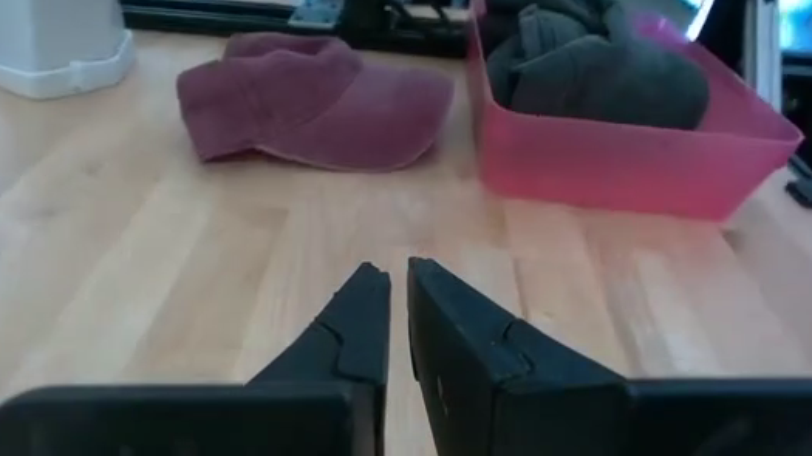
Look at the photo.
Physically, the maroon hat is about 19.3 cm in length.
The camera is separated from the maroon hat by 36.1 cm.
